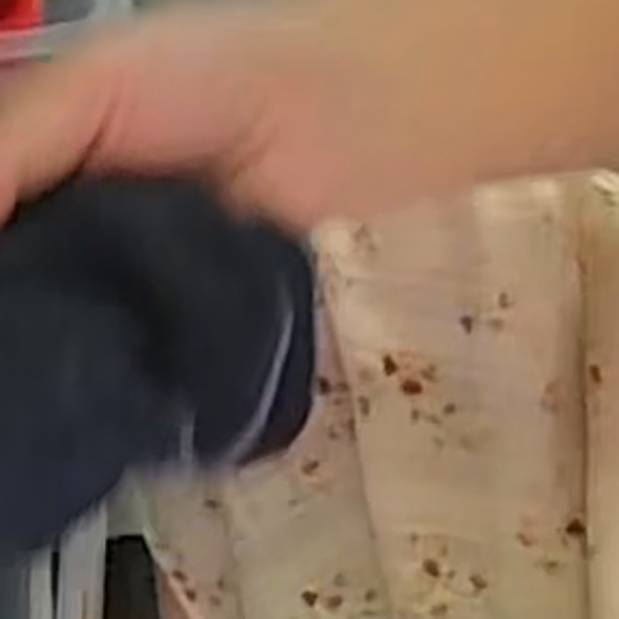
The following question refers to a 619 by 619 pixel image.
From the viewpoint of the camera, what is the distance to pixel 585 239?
53.1cm

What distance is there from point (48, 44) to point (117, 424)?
2.095 feet

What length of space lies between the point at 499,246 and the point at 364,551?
0.145 metres

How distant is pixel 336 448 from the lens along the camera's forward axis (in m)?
0.568

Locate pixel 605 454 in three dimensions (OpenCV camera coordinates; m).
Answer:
(0.102, 0.050, 0.499)

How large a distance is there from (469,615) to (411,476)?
0.059m

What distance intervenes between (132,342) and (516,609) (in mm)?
274

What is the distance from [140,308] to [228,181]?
50 mm

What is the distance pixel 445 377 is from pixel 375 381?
2.6cm

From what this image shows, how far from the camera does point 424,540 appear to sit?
1.769 feet

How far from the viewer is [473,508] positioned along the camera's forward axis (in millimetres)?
537

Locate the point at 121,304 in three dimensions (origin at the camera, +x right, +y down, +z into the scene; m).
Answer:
(-0.042, -0.001, 0.318)

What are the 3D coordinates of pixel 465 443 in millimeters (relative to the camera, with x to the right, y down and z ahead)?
(58, 50, 535)

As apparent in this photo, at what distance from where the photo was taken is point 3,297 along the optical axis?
30.9 centimetres

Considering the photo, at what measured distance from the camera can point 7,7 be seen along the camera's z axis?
106.5 centimetres

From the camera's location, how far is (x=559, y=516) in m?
0.528

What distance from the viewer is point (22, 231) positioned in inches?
12.55

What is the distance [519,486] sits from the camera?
0.531m
